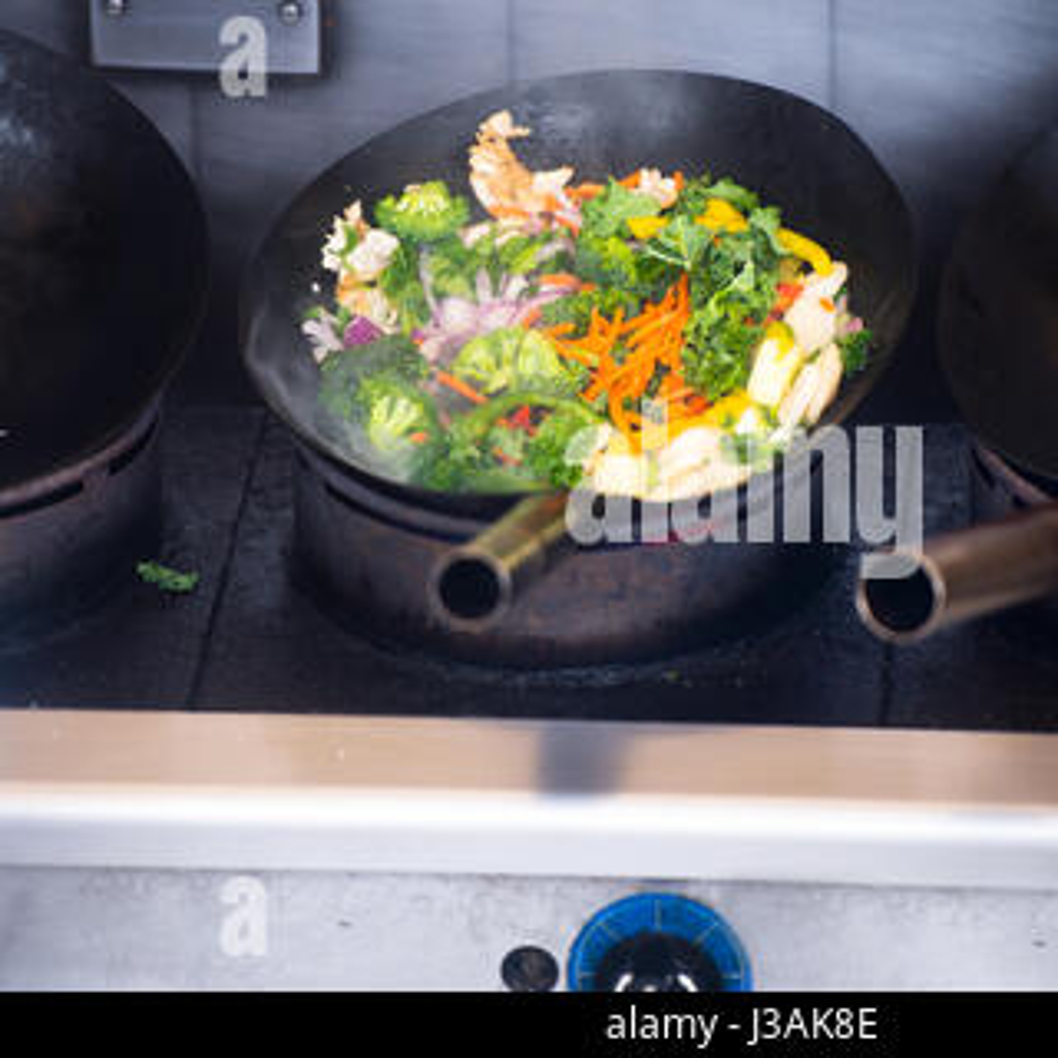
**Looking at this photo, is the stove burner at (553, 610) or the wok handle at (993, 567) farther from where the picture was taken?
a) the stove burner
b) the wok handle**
a) the stove burner

